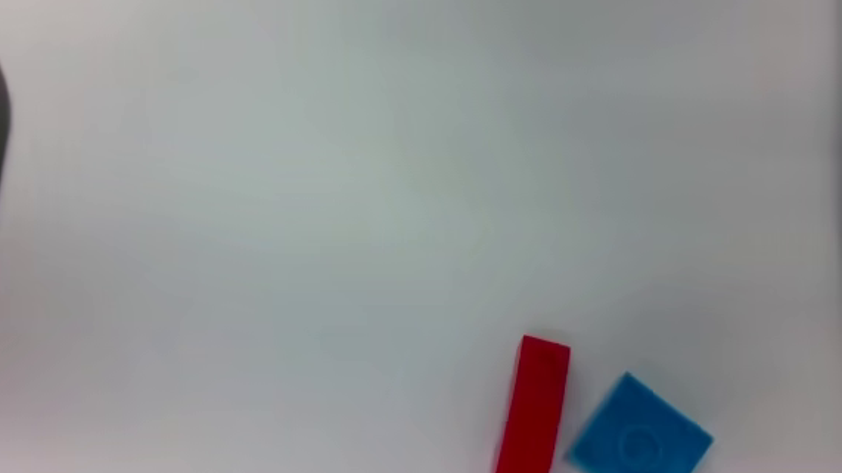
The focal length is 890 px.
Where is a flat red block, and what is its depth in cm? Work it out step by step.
Pixel: (531, 419)
Opposite edges: (507, 416), (558, 427)
Apparent size = √((558 - 507)² + (427 - 416)²) = 52 px
Real size ≈ 1.6 cm
Depth = focal length · real size / apparent size = 890 · 1.6 / 52 = 27.4 cm
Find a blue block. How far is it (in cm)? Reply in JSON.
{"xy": [639, 447], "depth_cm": 27.7}
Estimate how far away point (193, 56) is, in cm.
32.2
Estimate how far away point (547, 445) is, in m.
0.28
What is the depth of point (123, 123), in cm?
31.4
